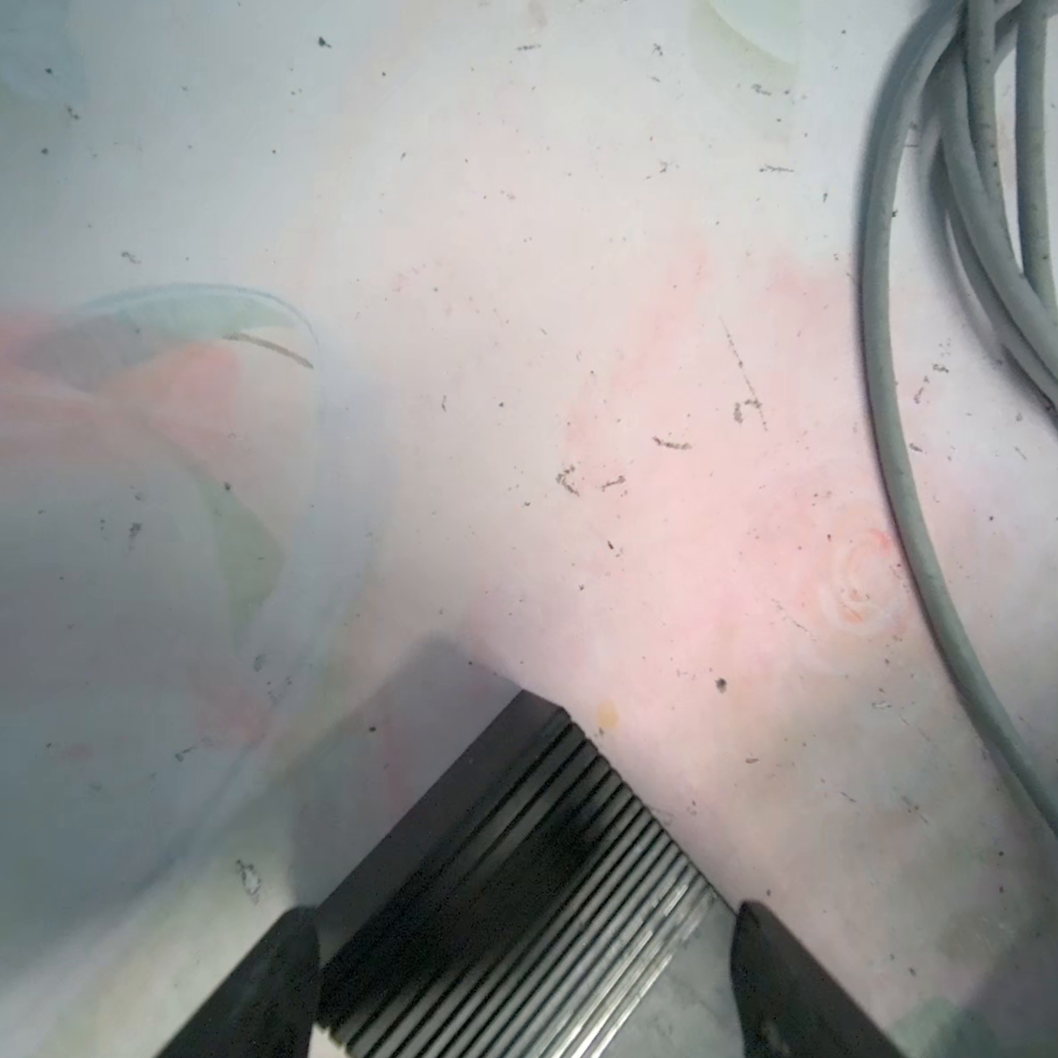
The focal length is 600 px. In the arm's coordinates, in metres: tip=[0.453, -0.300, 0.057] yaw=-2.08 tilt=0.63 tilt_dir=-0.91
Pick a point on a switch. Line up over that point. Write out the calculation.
Switch: pixel (522, 880)
Spot straight below the gripper: (491, 890)
Error right in the picture ≈ 0.006 m
Error up in the picture ≈ 0.001 m
Picture right, in the arm's axes = (cos(yaw), sin(yaw)) = (cos(-2.08), sin(-2.08)) = (-0.487, -0.873)
Picture up, in the arm's axes = (-sin(yaw), cos(yaw)) = (0.873, -0.487)
Move = error right × picture right + error up × picture up = 0.006 × (-0.487, -0.873) + 0.001 × (0.873, -0.487) = (-0.002, -0.006) m
Goal = tip + move = (0.453, -0.300) + (-0.002, -0.006) = (0.451, -0.306) m
Length of the move = √((-0.002)² + (-0.006)²) = 0.006 m
Lined up already (within 0.02 m)? 0.006 < 0.02, so yes
